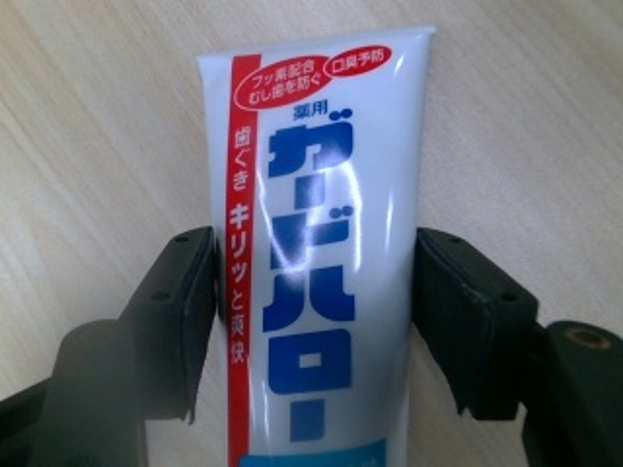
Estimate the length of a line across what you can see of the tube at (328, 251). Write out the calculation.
True span ≈ 3.8 cm
Opposite edges: (221, 259), (412, 245)
Span in pixels = √((412 − 221)² + (259 − 245)²) = 192 px
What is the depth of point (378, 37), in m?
0.103
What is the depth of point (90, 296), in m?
0.131
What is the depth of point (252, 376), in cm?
9.1
